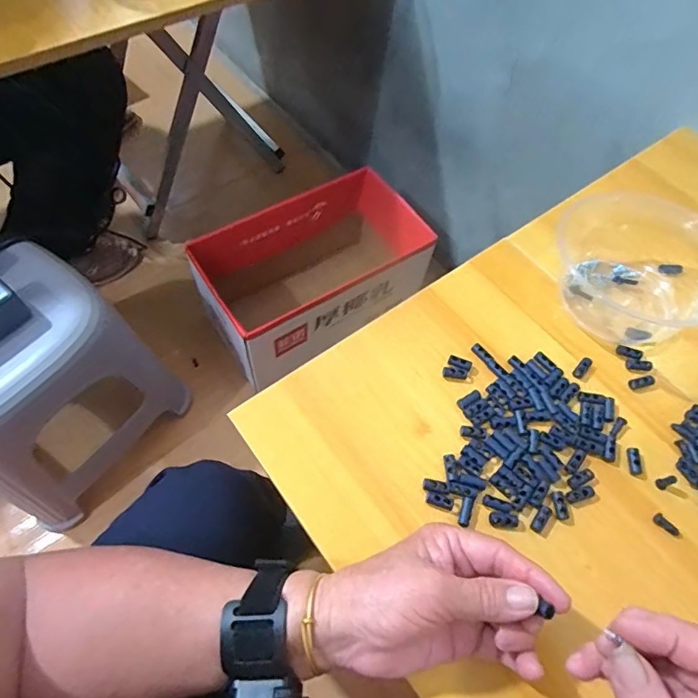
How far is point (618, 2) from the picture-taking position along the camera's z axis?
53.1 cm

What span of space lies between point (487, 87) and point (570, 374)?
1.738ft

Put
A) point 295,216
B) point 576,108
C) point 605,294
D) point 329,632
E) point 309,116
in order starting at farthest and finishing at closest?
point 309,116 → point 295,216 → point 576,108 → point 605,294 → point 329,632

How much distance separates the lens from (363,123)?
3.369 ft

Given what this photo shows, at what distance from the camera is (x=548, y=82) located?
0.64 meters

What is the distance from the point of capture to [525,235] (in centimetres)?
43.9

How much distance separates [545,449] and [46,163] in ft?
2.58

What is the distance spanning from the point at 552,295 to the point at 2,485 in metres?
0.65

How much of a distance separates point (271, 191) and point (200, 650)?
1.07m

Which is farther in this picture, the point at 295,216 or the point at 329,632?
the point at 295,216

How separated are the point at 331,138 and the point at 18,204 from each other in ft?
2.17

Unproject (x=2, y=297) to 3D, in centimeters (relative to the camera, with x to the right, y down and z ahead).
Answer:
(-38.4, -5.7, 53.4)

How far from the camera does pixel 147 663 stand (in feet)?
0.84

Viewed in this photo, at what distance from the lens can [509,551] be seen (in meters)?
0.26

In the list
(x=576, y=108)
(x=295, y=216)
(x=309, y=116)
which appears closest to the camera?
(x=576, y=108)

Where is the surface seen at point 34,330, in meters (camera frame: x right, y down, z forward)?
(-0.376, -0.023, 0.577)

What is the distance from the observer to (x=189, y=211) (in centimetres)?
113.1

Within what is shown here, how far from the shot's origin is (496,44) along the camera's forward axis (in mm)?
664

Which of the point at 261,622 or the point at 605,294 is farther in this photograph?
the point at 605,294

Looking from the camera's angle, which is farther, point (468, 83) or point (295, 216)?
point (295, 216)

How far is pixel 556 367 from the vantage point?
1.217ft

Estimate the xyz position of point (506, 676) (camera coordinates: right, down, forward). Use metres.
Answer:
(0.090, 0.188, 0.277)

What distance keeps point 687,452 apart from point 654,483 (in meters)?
0.04
